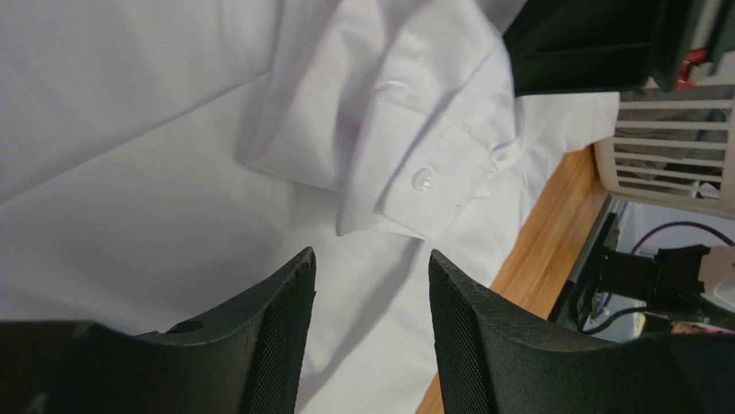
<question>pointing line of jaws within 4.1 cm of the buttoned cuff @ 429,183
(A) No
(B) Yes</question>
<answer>B</answer>
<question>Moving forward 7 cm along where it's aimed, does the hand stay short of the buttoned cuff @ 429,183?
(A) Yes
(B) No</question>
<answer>B</answer>
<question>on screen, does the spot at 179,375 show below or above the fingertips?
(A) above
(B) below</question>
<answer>B</answer>
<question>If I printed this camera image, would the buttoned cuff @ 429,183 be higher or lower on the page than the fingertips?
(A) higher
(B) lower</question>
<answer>A</answer>
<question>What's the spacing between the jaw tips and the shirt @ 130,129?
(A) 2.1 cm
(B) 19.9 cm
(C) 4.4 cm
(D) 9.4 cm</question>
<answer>D</answer>
